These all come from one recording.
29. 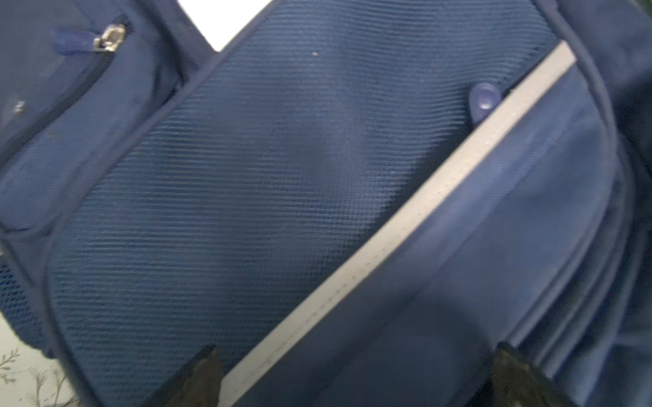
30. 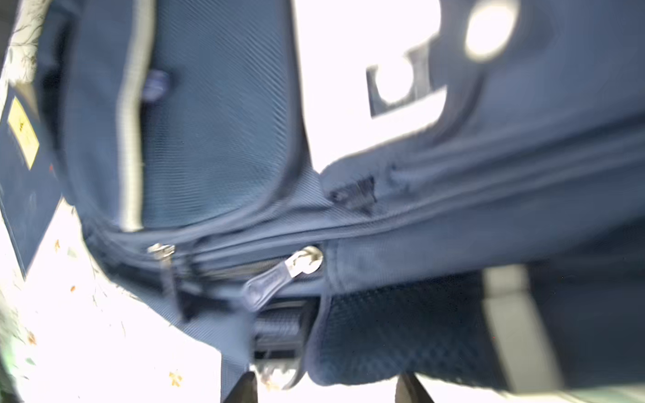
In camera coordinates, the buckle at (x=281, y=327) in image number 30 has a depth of 13 centimetres.
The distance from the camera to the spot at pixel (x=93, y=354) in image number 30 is 28 centimetres.
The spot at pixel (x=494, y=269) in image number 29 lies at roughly 9 centimetres from the camera.
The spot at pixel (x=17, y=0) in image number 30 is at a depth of 45 centimetres.
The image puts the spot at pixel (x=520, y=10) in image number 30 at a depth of 8 centimetres.
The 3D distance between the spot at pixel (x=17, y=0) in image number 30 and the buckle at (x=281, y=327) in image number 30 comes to 61 centimetres.
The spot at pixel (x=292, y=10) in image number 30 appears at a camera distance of 12 centimetres.
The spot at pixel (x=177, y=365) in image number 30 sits 23 centimetres from the camera.
